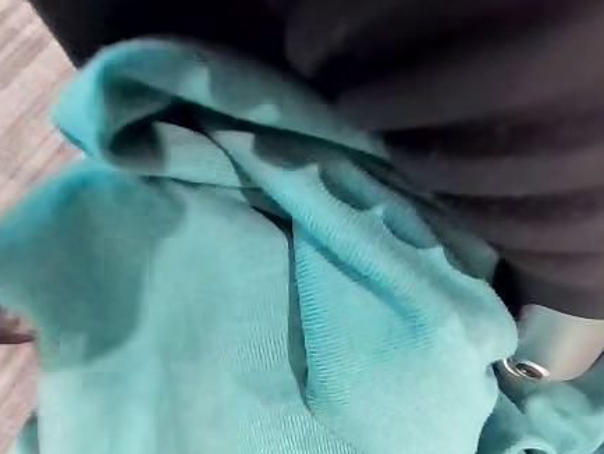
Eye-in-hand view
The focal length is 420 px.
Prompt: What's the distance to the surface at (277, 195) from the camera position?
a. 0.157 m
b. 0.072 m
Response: b

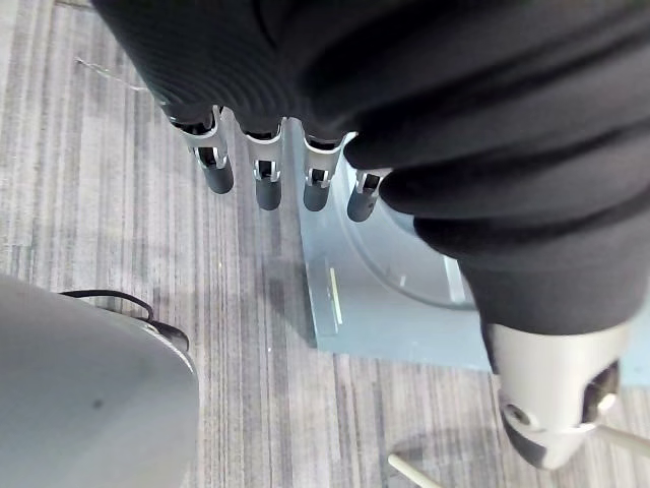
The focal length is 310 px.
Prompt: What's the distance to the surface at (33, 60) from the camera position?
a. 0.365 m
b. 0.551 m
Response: b

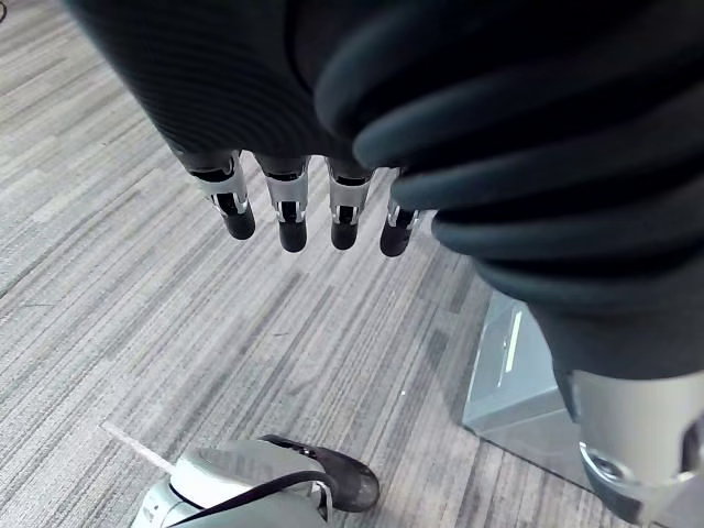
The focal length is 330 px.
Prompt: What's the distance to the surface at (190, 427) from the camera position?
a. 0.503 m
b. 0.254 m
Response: a

